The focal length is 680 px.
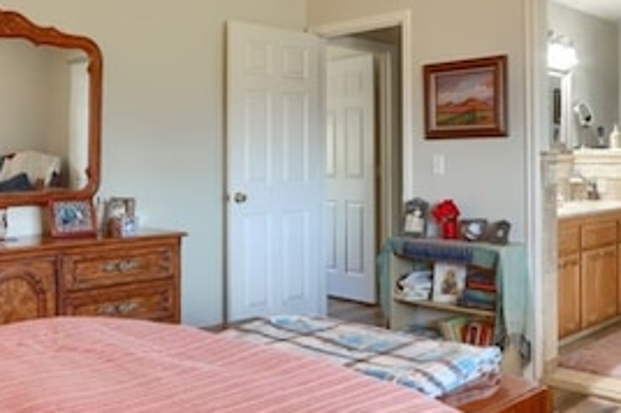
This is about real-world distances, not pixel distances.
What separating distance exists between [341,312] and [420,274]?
56.2 inches

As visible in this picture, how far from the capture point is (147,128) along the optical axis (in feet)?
12.6

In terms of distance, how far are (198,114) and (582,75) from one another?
3.26 m

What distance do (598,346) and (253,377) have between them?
3.46 metres

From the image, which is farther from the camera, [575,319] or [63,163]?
[575,319]

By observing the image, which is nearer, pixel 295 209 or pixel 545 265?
pixel 545 265

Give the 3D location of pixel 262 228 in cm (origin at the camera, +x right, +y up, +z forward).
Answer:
(-30, -13, 429)

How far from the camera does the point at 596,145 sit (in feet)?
18.9

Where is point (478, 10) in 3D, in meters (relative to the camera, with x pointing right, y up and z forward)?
(0.93, 1.09, 3.76)

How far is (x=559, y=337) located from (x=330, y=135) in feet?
8.03

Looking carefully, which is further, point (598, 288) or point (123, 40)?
point (598, 288)

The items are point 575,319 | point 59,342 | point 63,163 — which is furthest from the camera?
point 575,319

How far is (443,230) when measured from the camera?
3.84m

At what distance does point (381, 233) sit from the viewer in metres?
5.52

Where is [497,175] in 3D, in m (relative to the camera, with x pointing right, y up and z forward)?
(1.01, 0.18, 3.73)

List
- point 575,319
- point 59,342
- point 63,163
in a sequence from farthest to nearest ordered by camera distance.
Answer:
point 575,319
point 63,163
point 59,342

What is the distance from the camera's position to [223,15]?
163 inches

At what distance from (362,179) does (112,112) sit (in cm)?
236

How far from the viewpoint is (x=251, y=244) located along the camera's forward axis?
422 cm

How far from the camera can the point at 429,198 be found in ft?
13.3

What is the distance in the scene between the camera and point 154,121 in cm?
386

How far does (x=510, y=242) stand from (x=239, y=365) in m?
2.46

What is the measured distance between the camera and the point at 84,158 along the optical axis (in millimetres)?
3567
